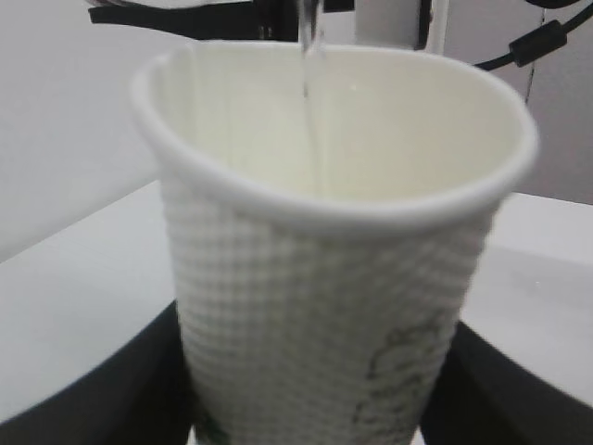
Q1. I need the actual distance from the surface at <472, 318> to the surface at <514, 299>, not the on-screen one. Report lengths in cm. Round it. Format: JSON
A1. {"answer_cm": 5}

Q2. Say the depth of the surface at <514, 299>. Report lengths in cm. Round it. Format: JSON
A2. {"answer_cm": 40}

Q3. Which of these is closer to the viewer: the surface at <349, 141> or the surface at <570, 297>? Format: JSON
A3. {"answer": "surface at <349, 141>"}

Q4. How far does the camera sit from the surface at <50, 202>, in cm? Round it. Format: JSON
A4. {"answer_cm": 54}

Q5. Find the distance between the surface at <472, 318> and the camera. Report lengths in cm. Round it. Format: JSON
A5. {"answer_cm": 38}

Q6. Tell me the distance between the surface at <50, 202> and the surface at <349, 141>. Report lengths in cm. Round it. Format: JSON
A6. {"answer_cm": 52}

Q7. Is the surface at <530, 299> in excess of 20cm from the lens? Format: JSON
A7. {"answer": true}

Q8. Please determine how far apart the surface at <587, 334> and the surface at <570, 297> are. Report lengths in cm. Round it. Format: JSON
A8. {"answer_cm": 5}

